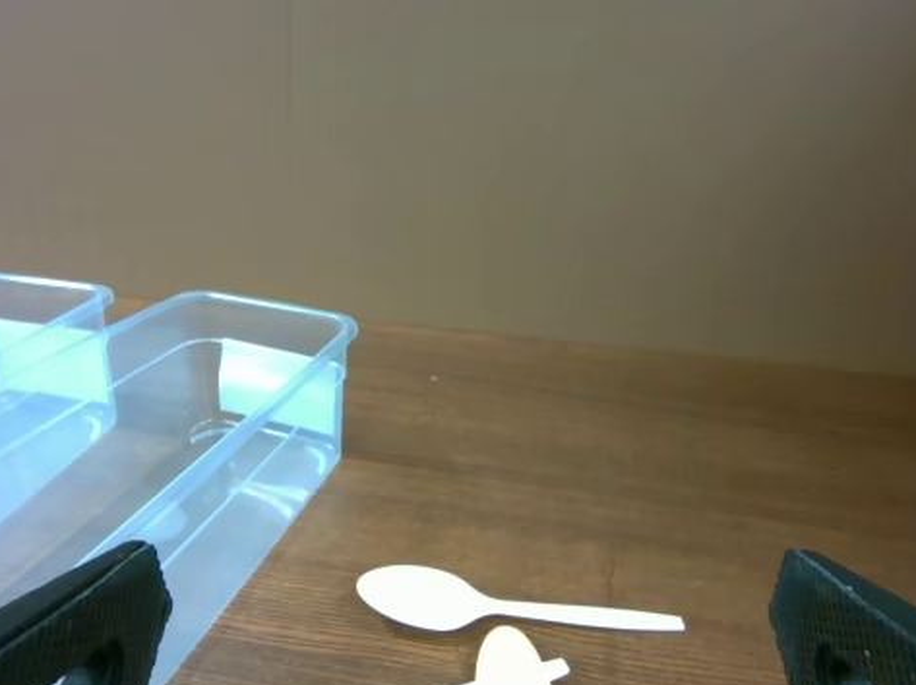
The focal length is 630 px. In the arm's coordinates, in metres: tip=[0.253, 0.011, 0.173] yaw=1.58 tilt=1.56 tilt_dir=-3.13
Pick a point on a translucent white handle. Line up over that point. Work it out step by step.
Translucent white handle: pixel (601, 618)
Going straight down, the gripper lands: below the picture
Error right in the picture: about 0.081 m
Error up in the picture: about 0.161 m
Picture right, in the arm's axes = (cos(yaw), sin(yaw)) = (cos(1.58), sin(1.58)) = (-0.009, 1.000)
Picture up, in the arm's axes = (-sin(yaw), cos(yaw)) = (-1.000, -0.009)
Move = error right * picture right + error up * picture up = 0.081 * (-0.009, 1.000) + 0.161 * (-1.000, -0.009) = (-0.162, 0.080) m
New position = tip + move = (0.253, 0.011) + (-0.162, 0.080) = (0.091, 0.091) m
Length of the move = sqrt((-0.162)^2 + 0.080^2) = 0.181 m
Lined up before moving (within 0.02 m)? 0.181 >= 0.02, so no
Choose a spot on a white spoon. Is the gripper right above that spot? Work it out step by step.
White spoon: pixel (421, 596)
Going straight down, the gripper lands: below the picture
Error right in the picture: about -0.012 m
Error up in the picture: about 0.156 m
Picture right, in the arm's axes = (cos(yaw), sin(yaw)) = (cos(1.58), sin(1.58)) = (-0.009, 1.000)
Picture up, in the arm's axes = (-sin(yaw), cos(yaw)) = (-1.000, -0.009)
Move = error right * picture right + error up * picture up = -0.012 * (-0.009, 1.000) + 0.156 * (-1.000, -0.009) = (-0.156, -0.013) m
New position = tip + move = (0.253, 0.011) + (-0.156, -0.013) = (0.097, -0.002) m
Length of the move = sqrt((-0.156)^2 + (-0.013)^2) = 0.157 m
Lined up (within 0.02 m)? 0.157 >= 0.02, so no
